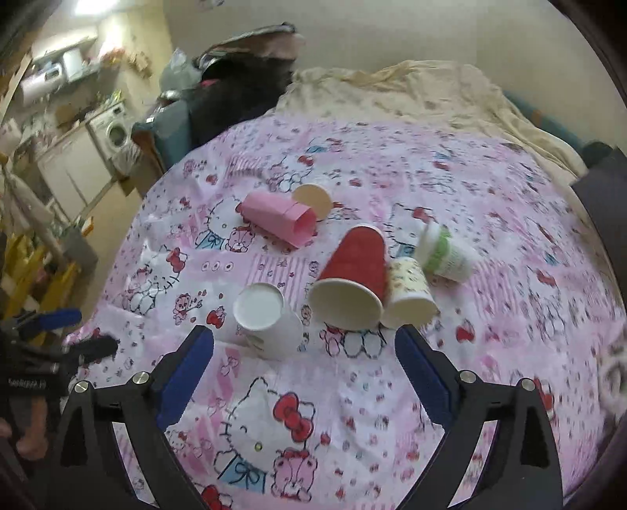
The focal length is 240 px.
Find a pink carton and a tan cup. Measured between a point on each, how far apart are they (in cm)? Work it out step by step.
Pink carton: at (286, 218), depth ≈ 34.2 cm
Tan cup: at (410, 300), depth ≈ 23.6 cm
Gap across the image ≈ 17.1 cm
Depth gap = 34.2 - 23.6 = 10.6 cm
Total distance = sqrt(gap across the image^2 + depth gap^2) = sqrt(17.1^2 + 10.6^2) = 20.1 cm
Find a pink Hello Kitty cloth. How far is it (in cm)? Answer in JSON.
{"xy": [329, 427], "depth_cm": 20.4}
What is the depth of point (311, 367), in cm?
25.6
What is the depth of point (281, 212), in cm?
34.8
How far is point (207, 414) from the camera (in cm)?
21.4
